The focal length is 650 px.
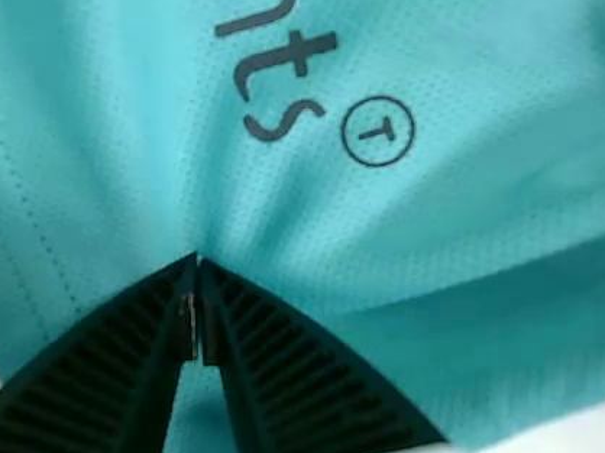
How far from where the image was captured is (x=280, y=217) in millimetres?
125

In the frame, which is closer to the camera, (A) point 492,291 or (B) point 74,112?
(B) point 74,112

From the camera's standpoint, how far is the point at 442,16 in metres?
0.118

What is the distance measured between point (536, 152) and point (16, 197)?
0.097 m

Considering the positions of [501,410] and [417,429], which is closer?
[417,429]

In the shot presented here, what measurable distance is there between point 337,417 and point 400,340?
4.7cm

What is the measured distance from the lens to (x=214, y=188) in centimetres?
12.1

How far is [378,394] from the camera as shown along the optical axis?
0.095 meters

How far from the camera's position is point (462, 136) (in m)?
0.124

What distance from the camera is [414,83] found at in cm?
12.1

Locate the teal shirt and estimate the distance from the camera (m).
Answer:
(359, 51), 0.118 m

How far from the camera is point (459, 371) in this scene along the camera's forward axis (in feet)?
0.444

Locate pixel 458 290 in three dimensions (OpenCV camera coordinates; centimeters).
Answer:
(3.1, 1.3, 13.6)

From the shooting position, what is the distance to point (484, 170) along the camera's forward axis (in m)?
0.128

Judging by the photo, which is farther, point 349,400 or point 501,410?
point 501,410

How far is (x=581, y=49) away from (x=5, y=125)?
0.344ft

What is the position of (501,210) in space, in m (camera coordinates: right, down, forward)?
(0.038, -0.003, 0.132)

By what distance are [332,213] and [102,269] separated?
4.5 cm
